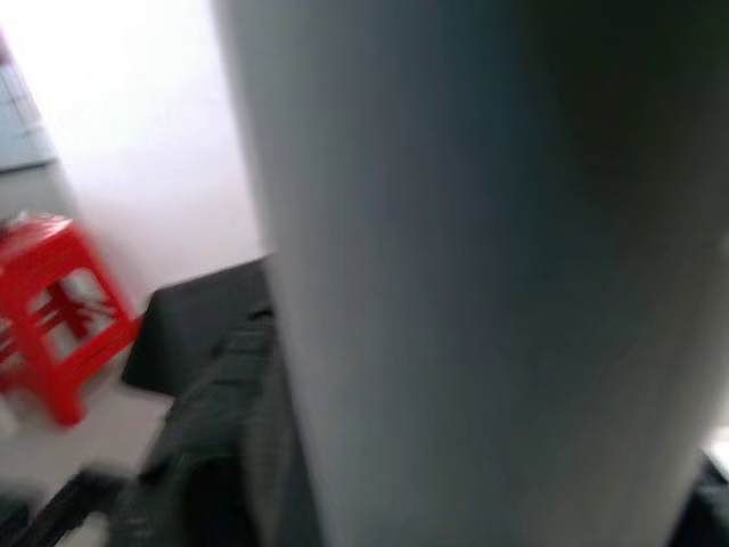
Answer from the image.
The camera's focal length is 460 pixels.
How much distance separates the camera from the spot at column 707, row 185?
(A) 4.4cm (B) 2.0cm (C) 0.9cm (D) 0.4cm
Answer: A
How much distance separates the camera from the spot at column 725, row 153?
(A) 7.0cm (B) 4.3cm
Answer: B
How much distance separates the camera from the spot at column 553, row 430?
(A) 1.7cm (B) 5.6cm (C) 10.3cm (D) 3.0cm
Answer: B
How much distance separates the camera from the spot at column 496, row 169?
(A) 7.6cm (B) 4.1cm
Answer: B
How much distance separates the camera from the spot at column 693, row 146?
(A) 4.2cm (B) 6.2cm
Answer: A
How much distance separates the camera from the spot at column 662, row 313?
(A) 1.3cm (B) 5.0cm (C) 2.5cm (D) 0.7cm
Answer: B
